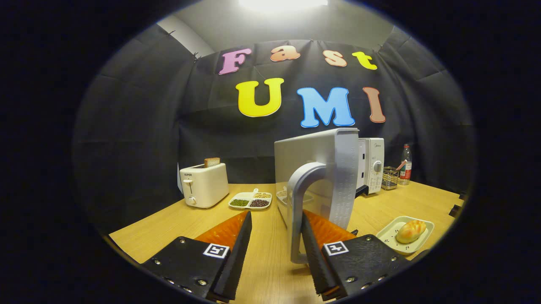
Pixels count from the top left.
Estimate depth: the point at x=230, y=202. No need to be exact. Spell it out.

Forty-five centimetres

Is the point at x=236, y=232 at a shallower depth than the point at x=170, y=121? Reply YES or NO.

YES

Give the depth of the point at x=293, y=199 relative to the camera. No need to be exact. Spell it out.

Twelve centimetres

